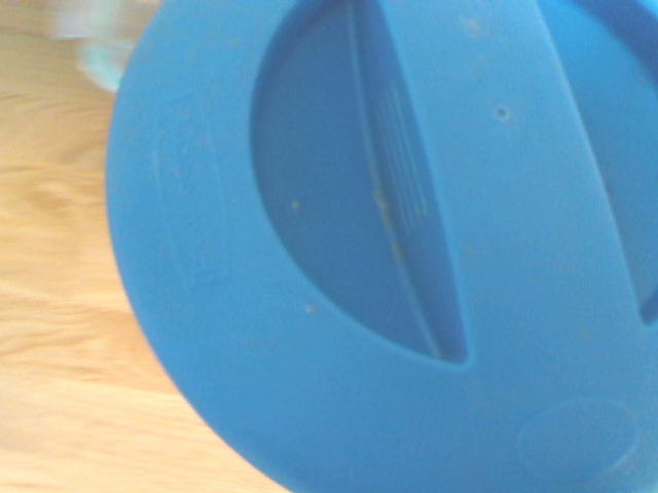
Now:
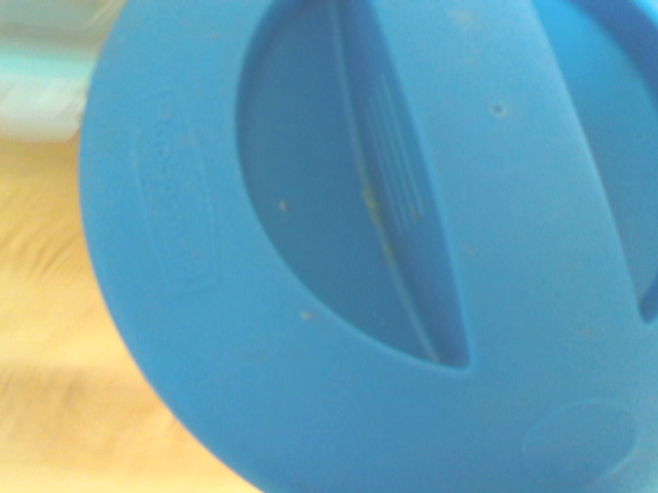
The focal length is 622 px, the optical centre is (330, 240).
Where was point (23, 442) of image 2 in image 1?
[155, 367]
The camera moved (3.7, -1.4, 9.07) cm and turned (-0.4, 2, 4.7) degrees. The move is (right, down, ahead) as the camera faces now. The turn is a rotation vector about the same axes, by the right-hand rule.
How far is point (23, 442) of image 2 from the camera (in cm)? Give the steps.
Same point in image 1: (155, 367)
Lens distortion: small
Without the rotation = (155, 367) rotated by (0.4, -2, -4.7) degrees = (143, 379)
Shift in x = 143 - 23 = 120 px
Pixels from centre = 143 - 330 = -187 px
Depth = (focal length * move right - pixels from centre * move ahead) / shift = (622 * 3.7 - (-187) * 9.07) / 120 = (2301.4 - (-1696.09)) / 120 = 3997.49 / 120 = 33.3 cm
